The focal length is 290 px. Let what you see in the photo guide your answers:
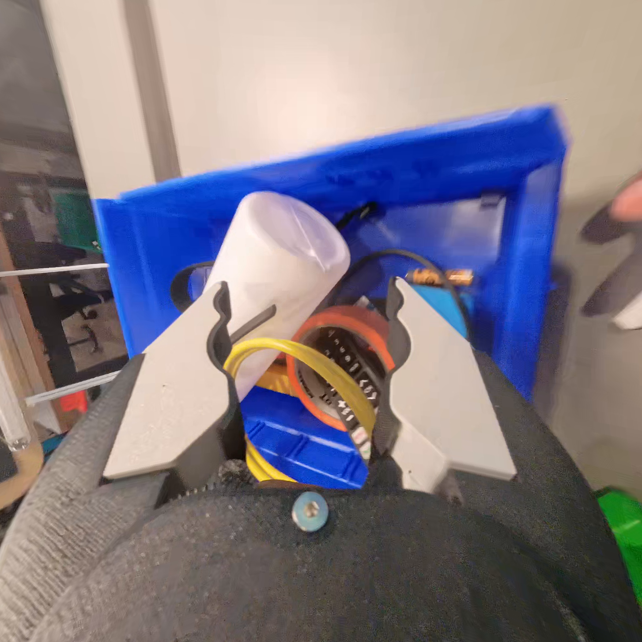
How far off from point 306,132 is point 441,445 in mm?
246

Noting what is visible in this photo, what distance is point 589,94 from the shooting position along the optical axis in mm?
158

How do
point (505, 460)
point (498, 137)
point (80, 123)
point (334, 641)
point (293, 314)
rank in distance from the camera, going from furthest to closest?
point (80, 123), point (293, 314), point (498, 137), point (505, 460), point (334, 641)

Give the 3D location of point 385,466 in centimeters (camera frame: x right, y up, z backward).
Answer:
(1.3, -2.9, -6.2)

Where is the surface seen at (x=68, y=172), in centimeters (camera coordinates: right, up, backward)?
(-136.3, 80.6, -151.0)

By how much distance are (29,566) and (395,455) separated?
0.071m

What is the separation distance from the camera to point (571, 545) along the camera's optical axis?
52 mm

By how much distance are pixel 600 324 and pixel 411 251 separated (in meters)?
0.119

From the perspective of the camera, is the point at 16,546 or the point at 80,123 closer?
the point at 16,546

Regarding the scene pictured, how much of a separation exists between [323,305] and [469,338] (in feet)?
0.389

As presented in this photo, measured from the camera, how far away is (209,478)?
0.070 m

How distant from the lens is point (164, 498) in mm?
57

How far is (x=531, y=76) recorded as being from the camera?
16.6 cm

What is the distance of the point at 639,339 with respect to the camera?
178 millimetres

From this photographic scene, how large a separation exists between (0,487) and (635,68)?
596 mm

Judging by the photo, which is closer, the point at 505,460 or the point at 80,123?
the point at 505,460

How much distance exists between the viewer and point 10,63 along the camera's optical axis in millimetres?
1855

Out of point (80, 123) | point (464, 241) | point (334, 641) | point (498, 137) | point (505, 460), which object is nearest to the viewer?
point (334, 641)

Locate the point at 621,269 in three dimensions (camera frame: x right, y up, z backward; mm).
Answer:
(169, 29, -172)

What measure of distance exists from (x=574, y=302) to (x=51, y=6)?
2.003ft

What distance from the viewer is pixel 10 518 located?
2600mm

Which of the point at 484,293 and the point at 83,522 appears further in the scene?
the point at 484,293

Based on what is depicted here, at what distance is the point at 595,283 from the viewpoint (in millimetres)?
179
